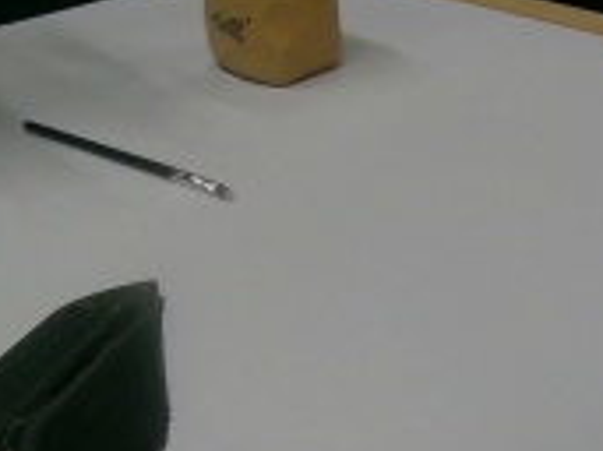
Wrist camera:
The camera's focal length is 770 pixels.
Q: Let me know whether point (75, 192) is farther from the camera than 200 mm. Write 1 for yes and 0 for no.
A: 1
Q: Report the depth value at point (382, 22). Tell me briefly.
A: Point (382, 22) appears at a camera distance of 547 mm.
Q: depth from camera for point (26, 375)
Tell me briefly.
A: The range from the camera to point (26, 375) is 73 mm.
